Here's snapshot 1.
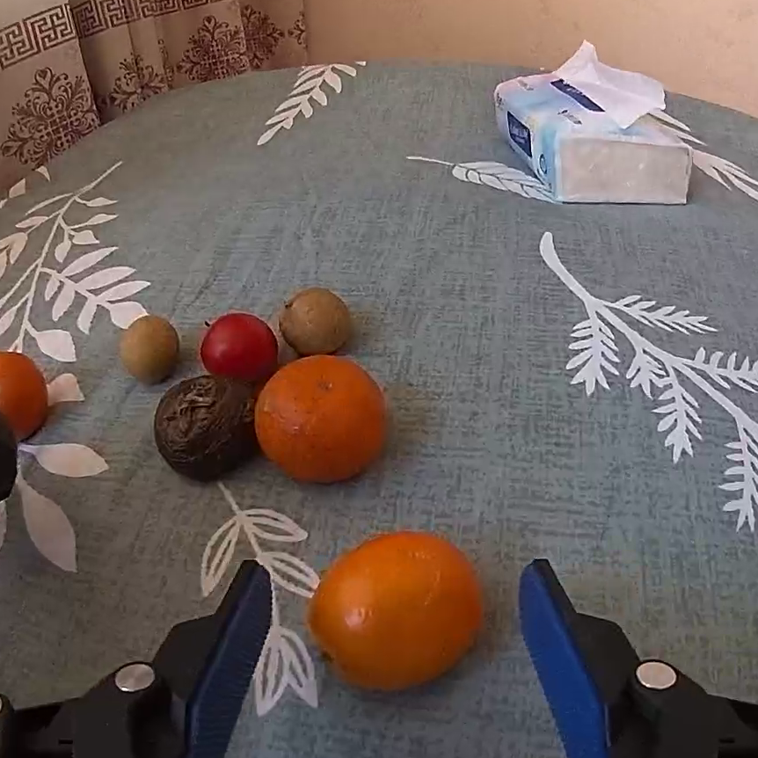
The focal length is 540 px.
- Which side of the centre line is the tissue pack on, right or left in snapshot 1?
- right
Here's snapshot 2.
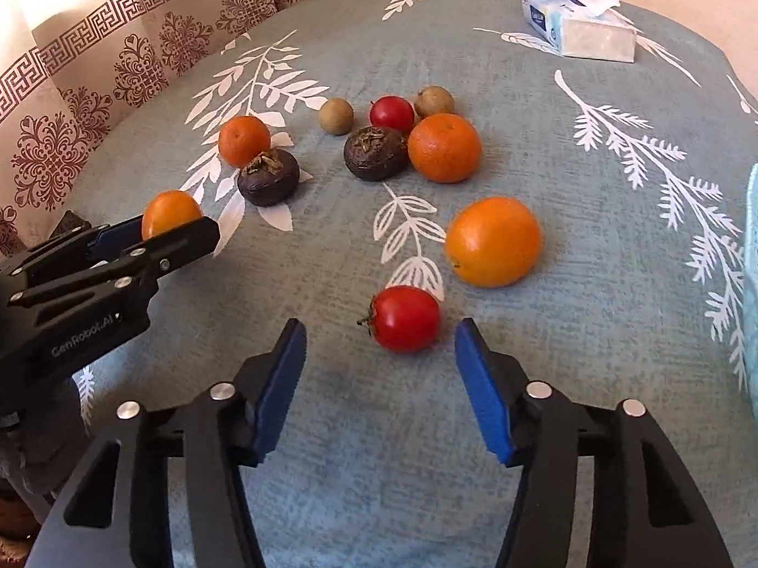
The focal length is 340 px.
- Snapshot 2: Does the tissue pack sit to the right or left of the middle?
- right
